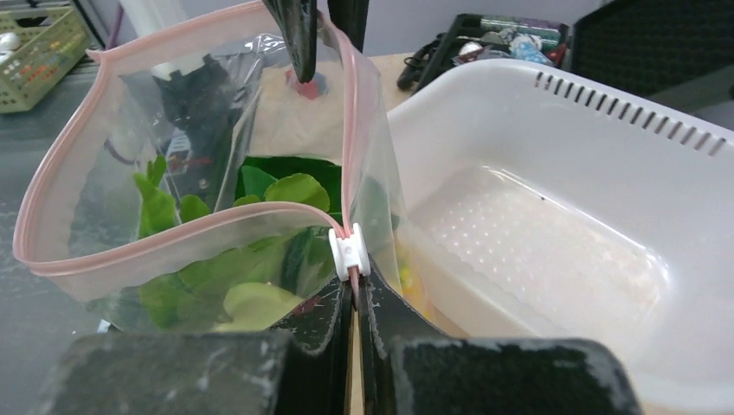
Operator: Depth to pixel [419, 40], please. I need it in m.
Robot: That's 0.791 meters.
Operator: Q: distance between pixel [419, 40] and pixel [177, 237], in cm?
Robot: It comes to 77.6 centimeters.
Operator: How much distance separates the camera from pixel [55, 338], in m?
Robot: It's 0.400 meters away.
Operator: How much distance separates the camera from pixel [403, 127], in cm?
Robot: Around 40.5 centimeters.
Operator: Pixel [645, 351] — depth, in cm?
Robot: Roughly 36.0 centimeters.
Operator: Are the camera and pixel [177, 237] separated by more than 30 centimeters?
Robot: no
